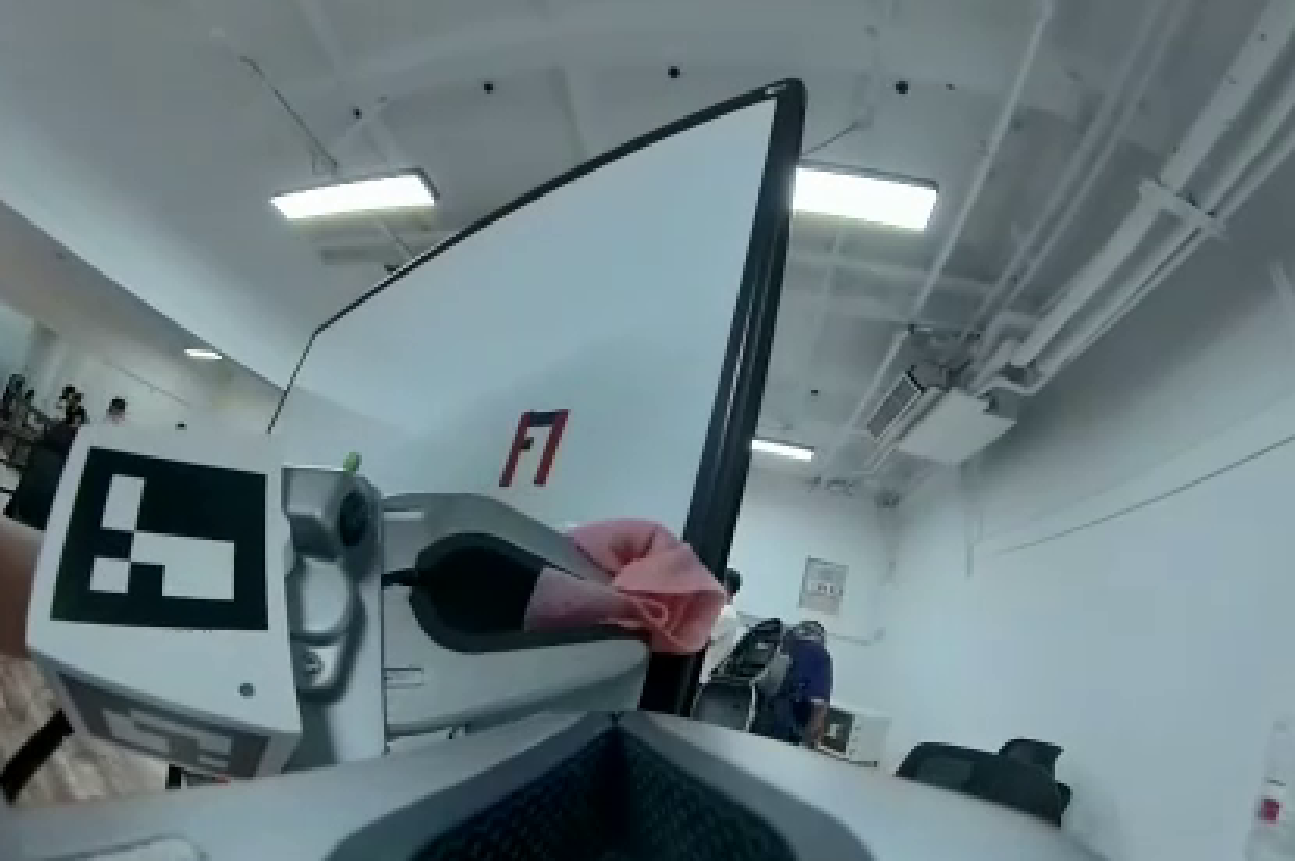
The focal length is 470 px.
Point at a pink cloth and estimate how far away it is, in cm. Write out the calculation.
Pixel: (663, 591)
Endpoints: (622, 626), (641, 521)
Apparent size = sqrt((641 - 622)**2 + (626 - 521)**2) = 107 px
Physical size ~ 4.3 cm
Distance from the camera = focal length * physical size / apparent size = 470 * 4.3 / 107 = 18.9 cm
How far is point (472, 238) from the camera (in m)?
0.612
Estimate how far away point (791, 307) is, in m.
3.566
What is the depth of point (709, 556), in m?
0.209
